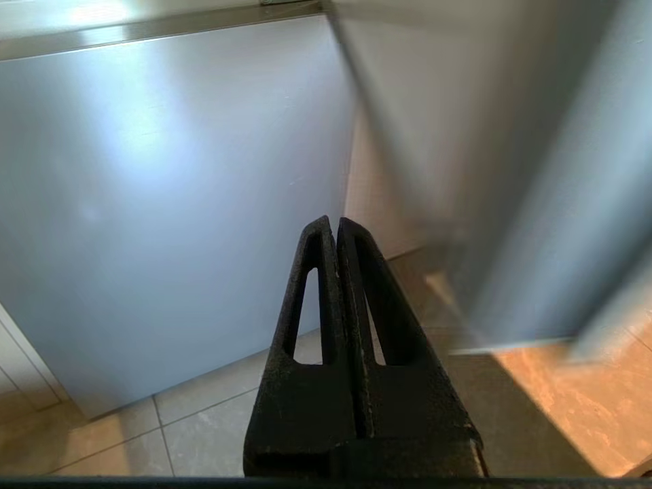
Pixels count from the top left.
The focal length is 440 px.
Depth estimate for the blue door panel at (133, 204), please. ~62.8 centimeters.
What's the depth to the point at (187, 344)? ~89.4 centimeters.
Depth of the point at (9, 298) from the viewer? ~62.8 centimeters.
